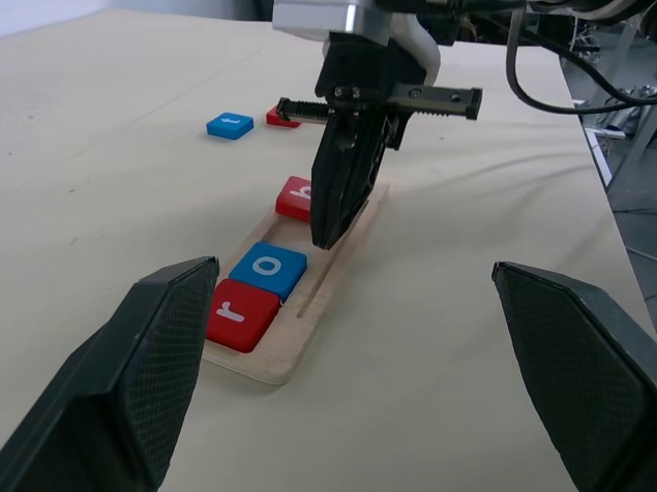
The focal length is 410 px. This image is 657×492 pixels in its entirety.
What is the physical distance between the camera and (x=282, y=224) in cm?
22.4

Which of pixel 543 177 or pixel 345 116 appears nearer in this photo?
pixel 345 116

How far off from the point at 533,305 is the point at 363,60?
14.1 cm

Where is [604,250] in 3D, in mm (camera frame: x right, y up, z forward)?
(157, -3, 230)

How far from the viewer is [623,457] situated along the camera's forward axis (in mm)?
60

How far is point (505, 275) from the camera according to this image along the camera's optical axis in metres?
0.10

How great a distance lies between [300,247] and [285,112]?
7.9cm

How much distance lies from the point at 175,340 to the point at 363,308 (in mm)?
124

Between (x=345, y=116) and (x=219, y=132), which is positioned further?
(x=219, y=132)

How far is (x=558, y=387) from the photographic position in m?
0.07

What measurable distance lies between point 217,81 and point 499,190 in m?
0.33

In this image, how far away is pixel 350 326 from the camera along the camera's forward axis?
0.18 meters

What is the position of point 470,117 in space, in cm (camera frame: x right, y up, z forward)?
(6.2, 5.7, 17.9)

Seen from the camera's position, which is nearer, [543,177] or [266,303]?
[266,303]

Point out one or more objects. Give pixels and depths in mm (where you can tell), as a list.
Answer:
- wooden tray [308,331]: 170 mm
- red block [277,121]

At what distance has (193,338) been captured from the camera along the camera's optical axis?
3.29 inches

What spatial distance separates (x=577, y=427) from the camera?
0.07 m

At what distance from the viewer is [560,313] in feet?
0.24
